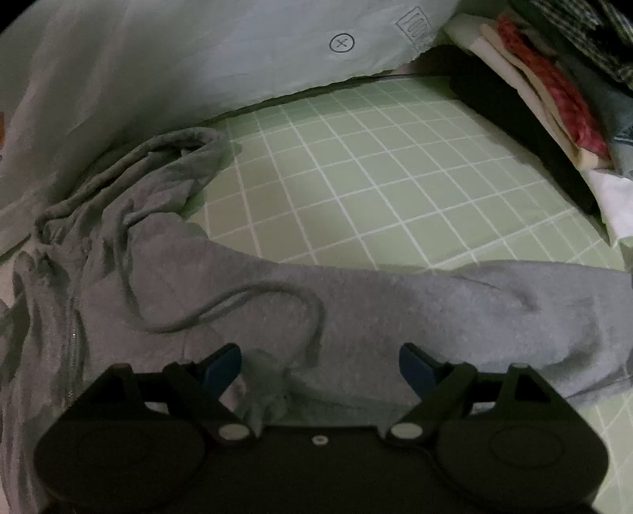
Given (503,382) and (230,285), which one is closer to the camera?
(503,382)

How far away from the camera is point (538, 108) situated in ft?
0.710

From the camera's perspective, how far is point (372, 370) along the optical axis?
15.7cm

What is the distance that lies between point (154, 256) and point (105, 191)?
0.456 feet

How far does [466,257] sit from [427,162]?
117 millimetres

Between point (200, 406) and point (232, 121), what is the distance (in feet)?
1.214

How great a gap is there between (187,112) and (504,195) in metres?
0.354

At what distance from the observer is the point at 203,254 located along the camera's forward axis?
0.199 metres

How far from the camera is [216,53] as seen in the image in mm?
218

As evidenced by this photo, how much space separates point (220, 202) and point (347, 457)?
9.91 inches

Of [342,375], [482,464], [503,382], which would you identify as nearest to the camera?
[482,464]

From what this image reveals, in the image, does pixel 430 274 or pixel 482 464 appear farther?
pixel 430 274

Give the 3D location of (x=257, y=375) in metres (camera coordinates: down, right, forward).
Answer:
(0.054, -0.036, 0.150)

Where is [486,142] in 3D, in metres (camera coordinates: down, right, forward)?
(-0.157, 0.193, 0.286)

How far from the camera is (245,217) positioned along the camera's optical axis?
243mm

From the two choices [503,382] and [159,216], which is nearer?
[503,382]

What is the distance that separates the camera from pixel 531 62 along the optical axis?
18.8 cm

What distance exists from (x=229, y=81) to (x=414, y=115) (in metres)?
0.224

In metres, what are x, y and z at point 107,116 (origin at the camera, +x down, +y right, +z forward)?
(-0.173, -0.234, 0.219)

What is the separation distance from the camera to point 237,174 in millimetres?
275

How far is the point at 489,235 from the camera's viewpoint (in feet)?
0.705

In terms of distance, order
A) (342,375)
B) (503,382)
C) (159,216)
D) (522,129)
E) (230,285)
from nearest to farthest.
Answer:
1. (503,382)
2. (342,375)
3. (230,285)
4. (159,216)
5. (522,129)

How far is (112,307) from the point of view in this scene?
0.193 meters
